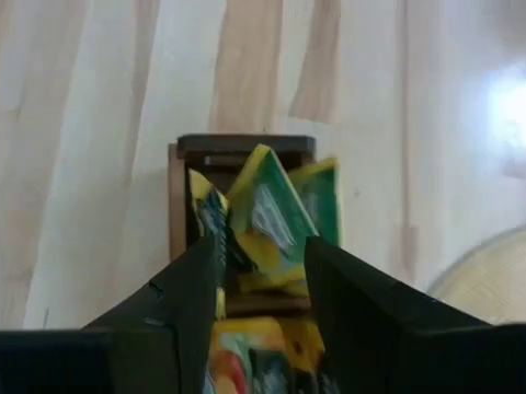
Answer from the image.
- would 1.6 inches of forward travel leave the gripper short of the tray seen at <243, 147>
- Yes
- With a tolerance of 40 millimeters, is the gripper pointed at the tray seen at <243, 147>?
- Yes
